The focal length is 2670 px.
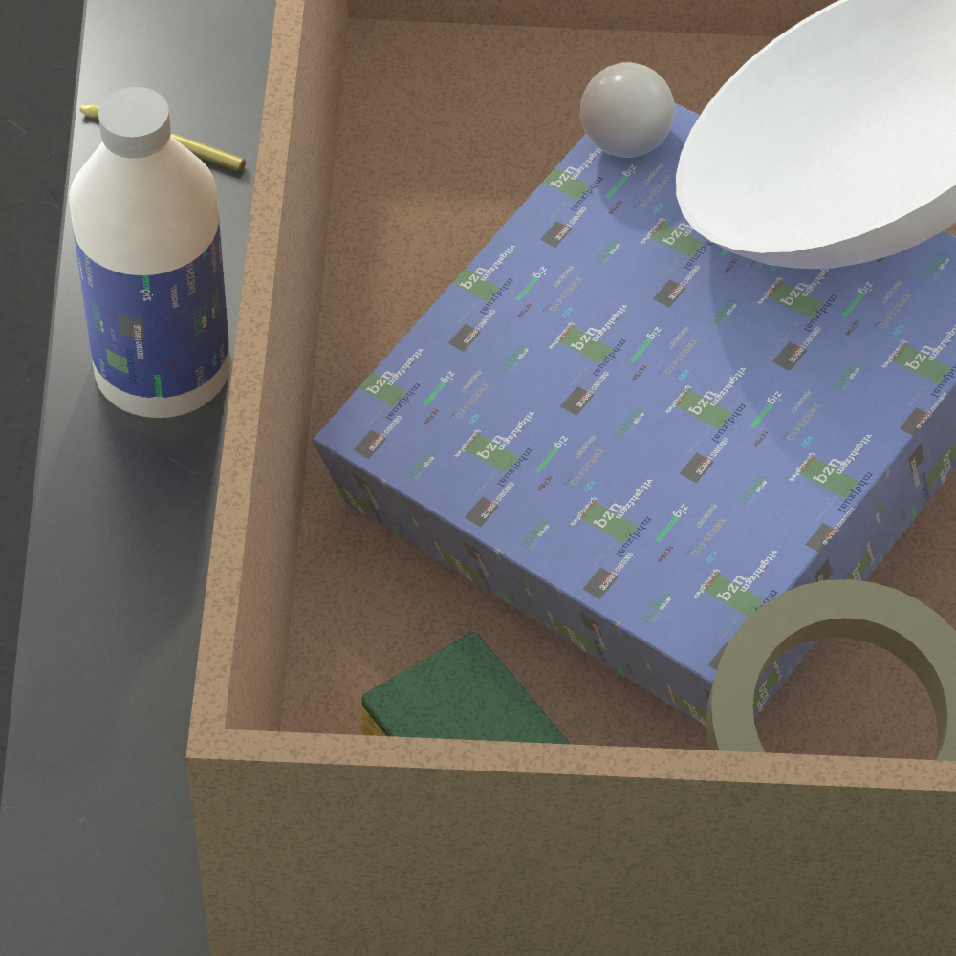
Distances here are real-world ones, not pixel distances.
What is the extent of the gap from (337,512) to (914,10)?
0.34m

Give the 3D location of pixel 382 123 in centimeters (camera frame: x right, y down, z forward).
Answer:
(-4.9, -18.2, 137.5)

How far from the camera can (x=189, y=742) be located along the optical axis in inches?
35.33

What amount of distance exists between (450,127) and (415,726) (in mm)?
381

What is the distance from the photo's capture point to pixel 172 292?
1.19 m

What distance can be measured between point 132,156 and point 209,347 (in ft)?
0.41

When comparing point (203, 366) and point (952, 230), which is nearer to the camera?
point (203, 366)

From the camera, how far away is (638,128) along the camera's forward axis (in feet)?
3.92

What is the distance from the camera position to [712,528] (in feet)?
3.64

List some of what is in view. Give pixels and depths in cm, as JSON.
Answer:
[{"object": "box", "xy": [656, 422], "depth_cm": 114.4}]

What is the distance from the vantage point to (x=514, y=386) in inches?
46.14

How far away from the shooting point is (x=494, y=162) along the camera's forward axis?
1360 millimetres

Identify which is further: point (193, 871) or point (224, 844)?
point (193, 871)

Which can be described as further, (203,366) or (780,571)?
(203,366)

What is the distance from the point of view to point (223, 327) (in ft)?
4.08

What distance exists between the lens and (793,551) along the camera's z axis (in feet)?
3.59

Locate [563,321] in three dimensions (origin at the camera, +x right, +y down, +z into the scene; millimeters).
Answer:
(38, -69, 1185)

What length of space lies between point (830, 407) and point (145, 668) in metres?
0.32
